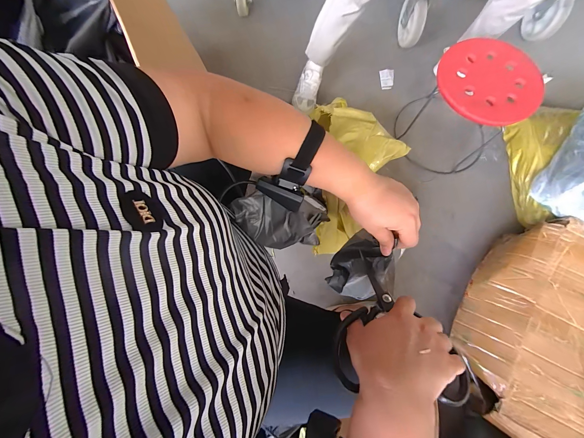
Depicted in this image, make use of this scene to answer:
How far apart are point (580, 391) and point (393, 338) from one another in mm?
786

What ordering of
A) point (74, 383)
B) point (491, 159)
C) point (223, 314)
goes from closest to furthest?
1. point (74, 383)
2. point (223, 314)
3. point (491, 159)

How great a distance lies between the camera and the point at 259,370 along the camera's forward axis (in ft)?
0.818

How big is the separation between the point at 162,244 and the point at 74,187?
72mm

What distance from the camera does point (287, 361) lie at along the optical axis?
43.4cm

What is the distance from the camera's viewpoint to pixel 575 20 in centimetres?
119.6

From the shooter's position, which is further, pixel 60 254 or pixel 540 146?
pixel 540 146

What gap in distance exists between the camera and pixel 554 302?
690mm

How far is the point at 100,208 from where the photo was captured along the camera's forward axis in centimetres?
18.8

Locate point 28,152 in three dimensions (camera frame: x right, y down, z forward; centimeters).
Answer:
(-17.1, -4.3, 16.1)

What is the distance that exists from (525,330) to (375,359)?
704 mm

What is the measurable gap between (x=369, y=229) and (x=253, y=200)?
0.178 metres

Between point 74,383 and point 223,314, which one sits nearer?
point 74,383

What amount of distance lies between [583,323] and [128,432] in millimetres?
1046

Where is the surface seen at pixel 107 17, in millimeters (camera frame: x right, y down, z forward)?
(-533, -581, 717)

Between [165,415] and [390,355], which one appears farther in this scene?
[390,355]

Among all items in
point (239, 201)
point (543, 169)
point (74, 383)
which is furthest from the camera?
point (543, 169)

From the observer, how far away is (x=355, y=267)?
40.9 centimetres

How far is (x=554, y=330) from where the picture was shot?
2.202 feet

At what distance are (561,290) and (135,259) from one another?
1.024m

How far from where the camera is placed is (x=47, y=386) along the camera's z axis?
0.453 ft

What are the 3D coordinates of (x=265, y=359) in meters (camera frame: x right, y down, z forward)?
(-0.028, 0.148, 0.262)

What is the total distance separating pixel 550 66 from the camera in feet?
4.185
